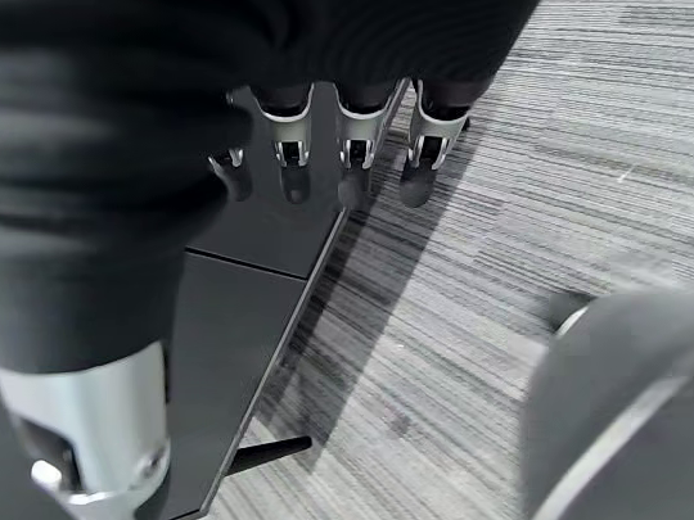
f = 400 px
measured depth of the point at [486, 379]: 0.614 m.
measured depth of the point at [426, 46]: 0.081 m.
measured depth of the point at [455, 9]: 0.076 m.
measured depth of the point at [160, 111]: 0.055 m.
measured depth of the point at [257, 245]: 0.465 m.
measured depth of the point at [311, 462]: 0.761 m.
